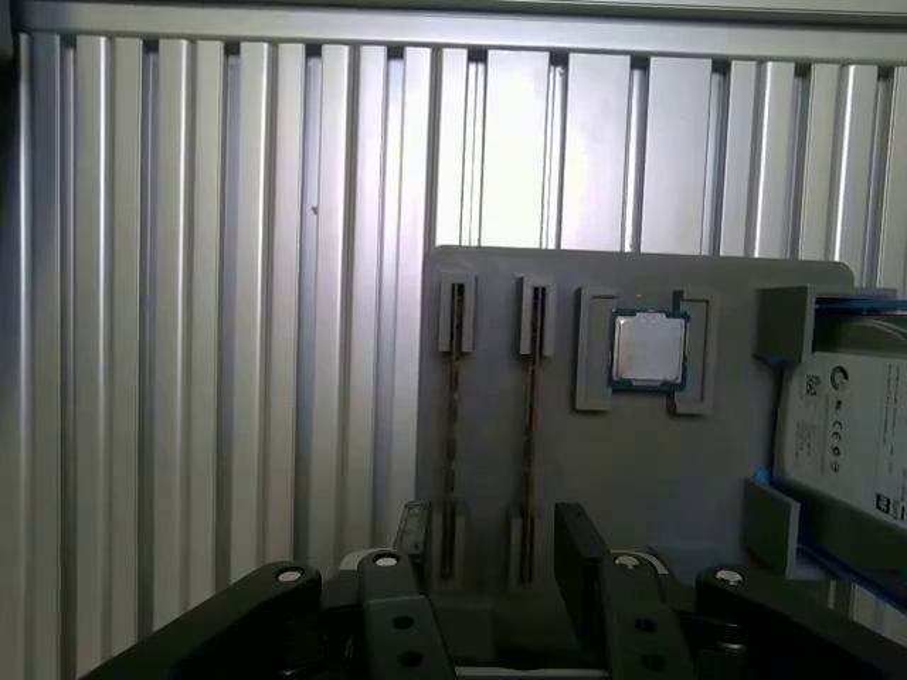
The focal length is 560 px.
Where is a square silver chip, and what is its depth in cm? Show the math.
Pixel: (649, 339)
Edges: (647, 385), (650, 311)
Size in pixels = √((650 − 647)² + (385 − 311)²) = 74 px
Actual size ≈ 3.4 cm
Distance from the camera = focal length × actual size / size in pixels = 560 × 3.4 / 74 = 25.7 cm
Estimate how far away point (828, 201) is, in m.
0.269
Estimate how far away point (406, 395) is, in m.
0.276
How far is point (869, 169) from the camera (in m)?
0.269
